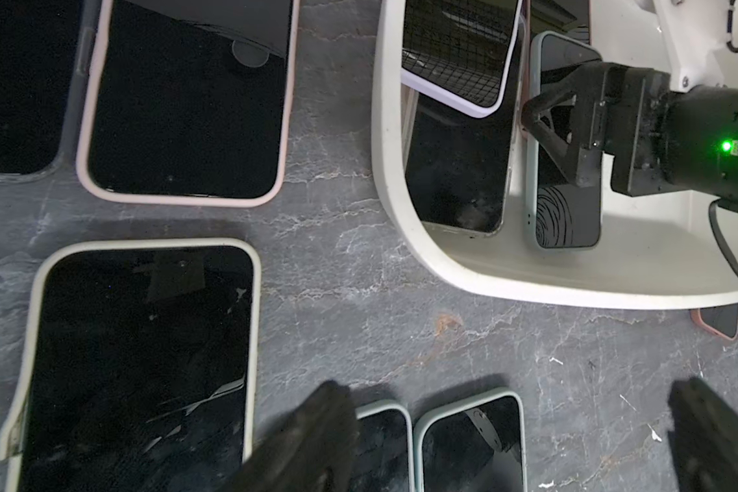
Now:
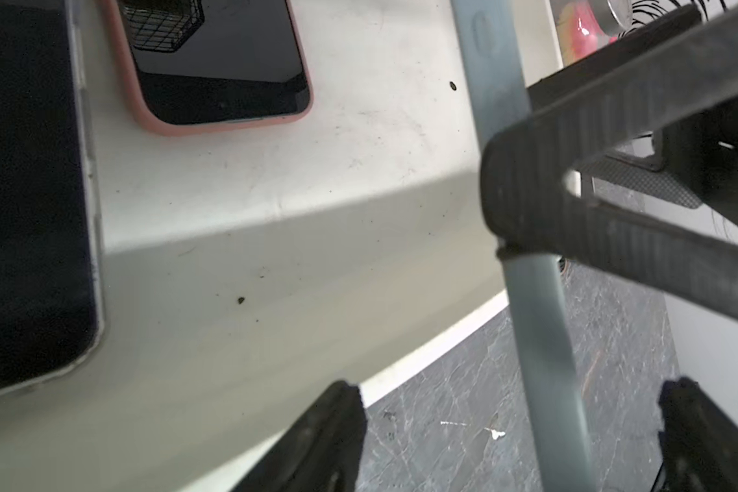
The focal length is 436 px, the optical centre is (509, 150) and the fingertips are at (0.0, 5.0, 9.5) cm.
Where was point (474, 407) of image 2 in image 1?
[643, 402]
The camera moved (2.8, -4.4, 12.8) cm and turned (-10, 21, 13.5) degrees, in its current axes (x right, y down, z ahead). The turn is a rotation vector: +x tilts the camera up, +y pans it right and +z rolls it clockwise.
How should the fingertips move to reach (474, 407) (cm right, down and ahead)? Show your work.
Same point in image 1: (643, 402)
Lens distortion: small
With the camera's turn undone = (643, 402) rotated by (10, -21, -13.5) degrees = (516, 283)
Shift in y = 283 - 407 = -124 px
Pixels from centre = 283 - 150 = 133 px
Depth = (focal length × move down - pixels from centre × move ahead) / shift = (436 × (-4.4) - 133 × 12.8) / (-124) = (-1918.4 - 1702.4) / (-124) = -3620.8 / (-124) = 29.2 cm
Right of the camera ≈ -2.3 cm
Down from the camera ≈ 16.1 cm
Offset = (right, down, depth) - fingertips = (-2.3, 16.1, 29.2) - (0.0, 5.0, 9.5) = (-2.3, 11.1, 19.7) cm
If I closed now, would that point be between the fingertips? no
